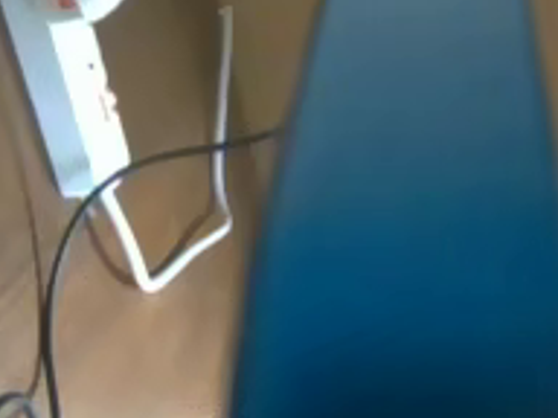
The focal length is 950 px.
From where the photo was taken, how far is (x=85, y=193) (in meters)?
0.587

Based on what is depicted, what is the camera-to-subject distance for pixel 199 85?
844mm

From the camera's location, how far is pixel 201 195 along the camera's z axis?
813mm

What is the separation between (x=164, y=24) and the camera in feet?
2.555

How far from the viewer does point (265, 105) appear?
95.1 centimetres

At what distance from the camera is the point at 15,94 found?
0.548m

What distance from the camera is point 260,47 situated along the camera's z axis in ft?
3.074

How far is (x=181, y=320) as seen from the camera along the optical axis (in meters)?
0.726

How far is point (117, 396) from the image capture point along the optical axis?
0.609m
